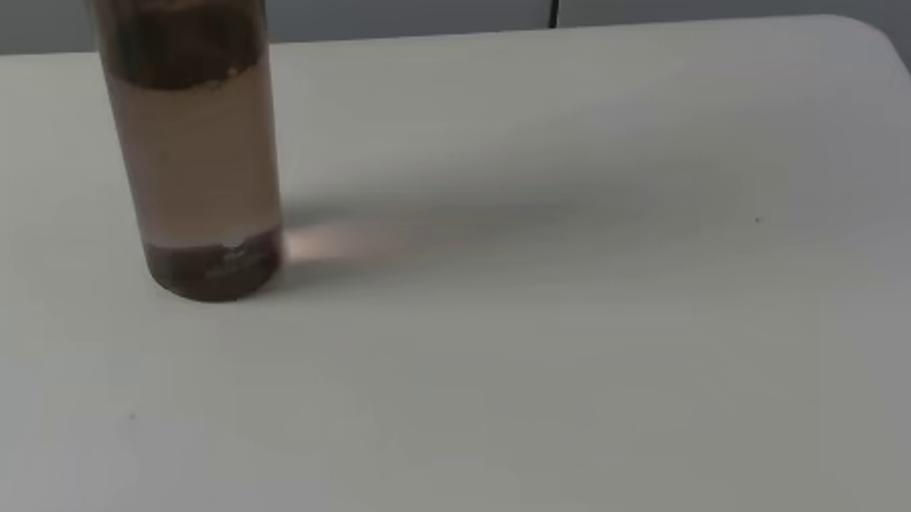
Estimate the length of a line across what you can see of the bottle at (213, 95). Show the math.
Real size ≈ 6.4 cm
Opposite edges: (111, 104), (272, 91)
Apparent size = √((272 − 111)² + (104 − 91)²) = 162 px
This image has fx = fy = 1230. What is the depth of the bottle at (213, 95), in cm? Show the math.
Depth = focal length × real size ÷ apparent size = 1230 × 6.4 ÷ 162 = 48.6 cm
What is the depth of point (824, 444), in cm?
47.1
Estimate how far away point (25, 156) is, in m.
0.63
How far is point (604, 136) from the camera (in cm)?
61.8
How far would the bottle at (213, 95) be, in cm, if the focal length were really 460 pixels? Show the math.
Depth = focal length × real size ÷ apparent size = 460 × 6.4 ÷ 162 = 18.2 cm
